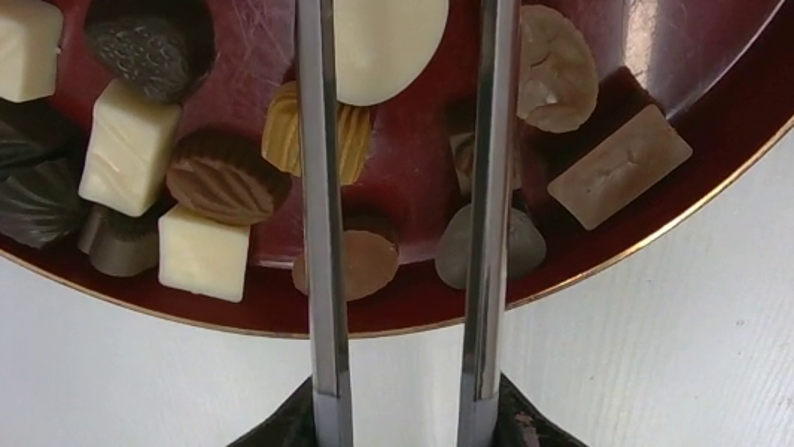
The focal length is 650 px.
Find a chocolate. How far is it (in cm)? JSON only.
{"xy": [149, 23], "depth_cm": 16.0}
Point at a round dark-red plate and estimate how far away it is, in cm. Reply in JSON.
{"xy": [733, 35], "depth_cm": 16.9}
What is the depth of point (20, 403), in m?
0.277
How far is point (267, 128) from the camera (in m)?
0.169
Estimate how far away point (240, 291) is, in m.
0.209
